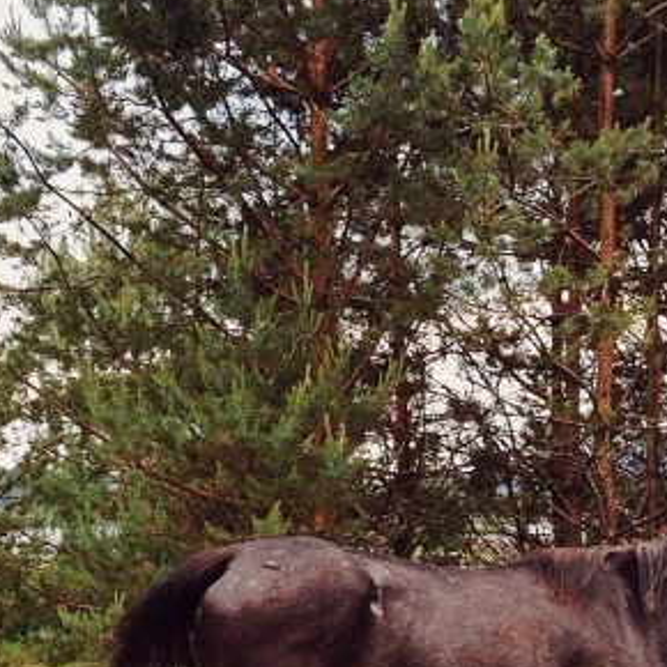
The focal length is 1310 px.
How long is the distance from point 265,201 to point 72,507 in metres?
3.94

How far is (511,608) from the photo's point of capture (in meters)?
5.17

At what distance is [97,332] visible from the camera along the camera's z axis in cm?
1256

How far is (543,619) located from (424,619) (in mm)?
520

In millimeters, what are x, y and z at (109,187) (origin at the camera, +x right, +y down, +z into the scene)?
(-2261, -1466, 13281)

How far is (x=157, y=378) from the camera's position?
11182mm

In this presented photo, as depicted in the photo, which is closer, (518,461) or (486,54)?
(486,54)

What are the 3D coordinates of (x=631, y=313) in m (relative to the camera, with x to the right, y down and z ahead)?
(2.32, -0.14, 10.58)

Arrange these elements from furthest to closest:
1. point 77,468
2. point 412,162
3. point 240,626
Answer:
point 77,468 > point 412,162 > point 240,626

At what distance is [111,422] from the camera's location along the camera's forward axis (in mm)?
10838

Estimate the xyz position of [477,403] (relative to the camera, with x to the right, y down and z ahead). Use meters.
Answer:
(1.47, 0.73, 13.68)

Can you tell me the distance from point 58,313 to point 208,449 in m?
2.85

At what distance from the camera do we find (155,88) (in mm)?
12013

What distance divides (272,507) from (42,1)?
5096 millimetres

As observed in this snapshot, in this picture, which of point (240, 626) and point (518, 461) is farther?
point (518, 461)

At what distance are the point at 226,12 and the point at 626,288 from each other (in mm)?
4548

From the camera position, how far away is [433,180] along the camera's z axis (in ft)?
37.1

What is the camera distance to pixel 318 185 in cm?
1180

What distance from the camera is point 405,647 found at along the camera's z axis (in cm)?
491

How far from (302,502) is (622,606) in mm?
5538

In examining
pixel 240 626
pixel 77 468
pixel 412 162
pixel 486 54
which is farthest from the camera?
pixel 77 468

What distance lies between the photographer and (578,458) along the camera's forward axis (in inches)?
473

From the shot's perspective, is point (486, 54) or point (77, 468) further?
point (77, 468)
